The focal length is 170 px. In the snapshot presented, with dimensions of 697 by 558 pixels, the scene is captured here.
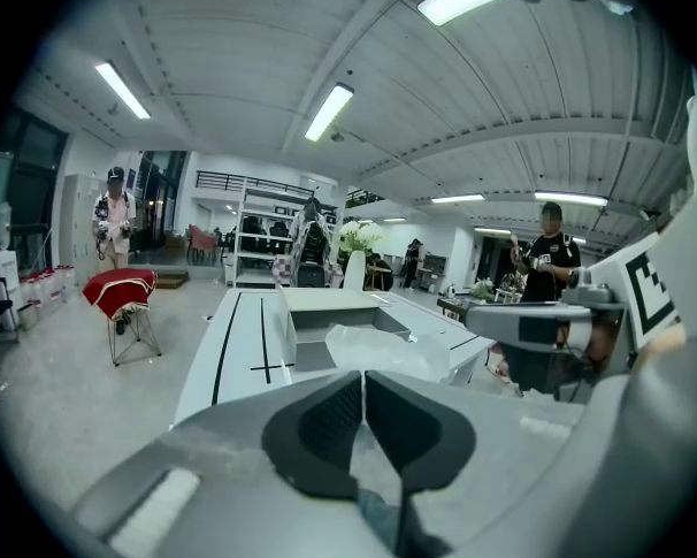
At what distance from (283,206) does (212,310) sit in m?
2.122

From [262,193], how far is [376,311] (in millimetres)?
3226

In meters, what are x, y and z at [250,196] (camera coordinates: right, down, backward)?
(-1.848, -1.553, -2.853)

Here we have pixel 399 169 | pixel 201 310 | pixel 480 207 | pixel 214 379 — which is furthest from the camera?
pixel 480 207

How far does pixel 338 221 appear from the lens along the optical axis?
349.0 centimetres

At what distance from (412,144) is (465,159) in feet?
2.835

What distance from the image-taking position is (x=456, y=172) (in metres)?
2.476

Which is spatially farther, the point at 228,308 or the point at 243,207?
the point at 243,207

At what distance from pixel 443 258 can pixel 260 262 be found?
4.518 m

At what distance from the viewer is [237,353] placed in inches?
10.66

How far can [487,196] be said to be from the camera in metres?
2.808

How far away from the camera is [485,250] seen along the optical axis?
14.192ft

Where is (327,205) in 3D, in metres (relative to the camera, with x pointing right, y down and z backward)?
(-0.429, -1.467, -3.297)

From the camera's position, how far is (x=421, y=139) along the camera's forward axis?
1.994 metres

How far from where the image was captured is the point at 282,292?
42.3 centimetres

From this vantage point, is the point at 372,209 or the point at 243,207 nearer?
the point at 243,207

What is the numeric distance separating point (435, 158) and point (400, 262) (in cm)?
281.4

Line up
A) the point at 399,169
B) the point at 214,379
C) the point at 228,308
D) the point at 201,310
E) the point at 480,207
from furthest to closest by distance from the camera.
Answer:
the point at 480,207, the point at 399,169, the point at 201,310, the point at 228,308, the point at 214,379

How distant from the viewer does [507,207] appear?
284.5 centimetres

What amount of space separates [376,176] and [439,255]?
107.33 inches

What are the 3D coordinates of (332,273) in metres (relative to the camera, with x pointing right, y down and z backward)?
(-0.197, -0.073, -2.187)

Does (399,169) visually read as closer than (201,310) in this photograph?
No

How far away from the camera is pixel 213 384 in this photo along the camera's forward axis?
0.624 ft
